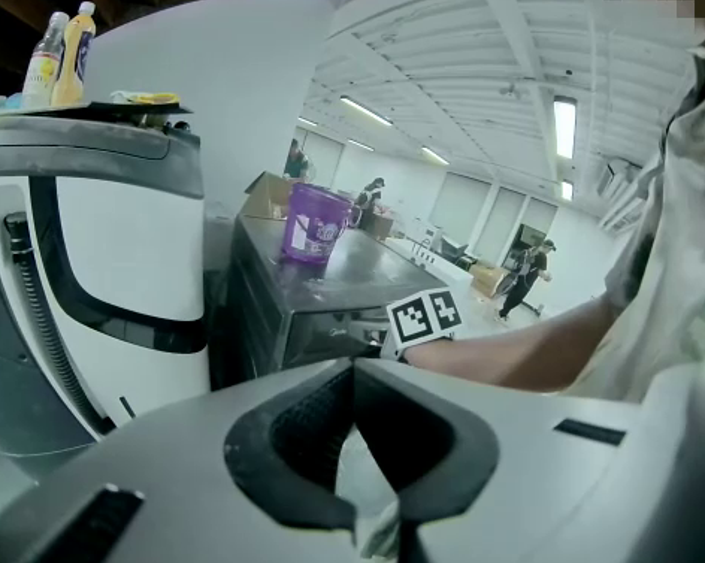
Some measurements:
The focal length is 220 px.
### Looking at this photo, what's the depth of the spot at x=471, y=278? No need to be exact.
310 cm

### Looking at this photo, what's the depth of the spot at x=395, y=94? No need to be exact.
288 cm

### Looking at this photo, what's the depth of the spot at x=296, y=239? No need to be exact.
54 cm

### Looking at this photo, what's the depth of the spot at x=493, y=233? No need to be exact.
438 cm

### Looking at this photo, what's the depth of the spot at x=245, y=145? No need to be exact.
129 cm

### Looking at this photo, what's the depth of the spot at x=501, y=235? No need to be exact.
430 cm

